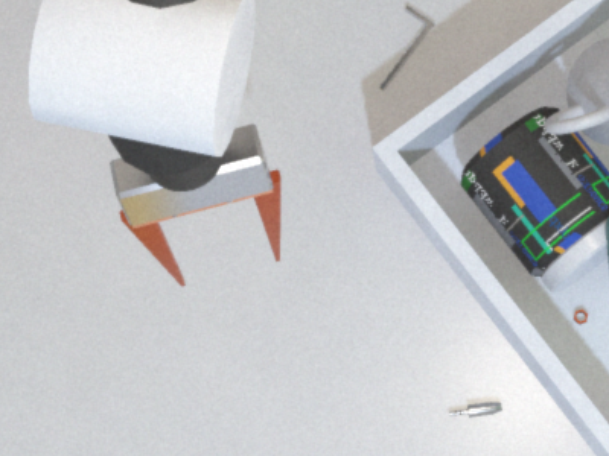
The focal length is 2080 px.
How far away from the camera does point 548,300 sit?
4.967 ft

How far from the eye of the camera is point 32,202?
156.0 cm

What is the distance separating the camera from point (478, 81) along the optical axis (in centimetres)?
147.6

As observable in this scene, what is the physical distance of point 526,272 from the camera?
1.52 metres

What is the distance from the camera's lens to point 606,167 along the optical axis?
1530 mm

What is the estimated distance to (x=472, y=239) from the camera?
1527 mm
